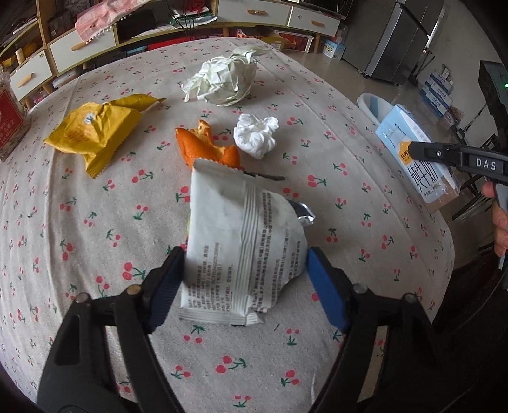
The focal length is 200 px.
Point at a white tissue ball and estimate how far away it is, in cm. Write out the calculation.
Position in the image: (257, 135)
Edges: (233, 134), (274, 139)
Apparent size = sqrt((274 - 233)**2 + (139 - 134)**2) = 41 px
Real size ~ 3.4 cm
Depth = focal length * real size / apparent size = 200 * 3.4 / 41 = 16.6 cm
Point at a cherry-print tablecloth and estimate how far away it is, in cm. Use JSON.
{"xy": [95, 222], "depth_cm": 11.8}
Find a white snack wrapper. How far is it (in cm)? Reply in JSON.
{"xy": [241, 245], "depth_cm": 10.1}
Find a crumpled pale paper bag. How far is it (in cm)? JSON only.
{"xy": [225, 79], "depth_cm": 15.8}
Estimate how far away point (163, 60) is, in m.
0.24
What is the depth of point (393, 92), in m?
1.19
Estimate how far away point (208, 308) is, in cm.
10.2
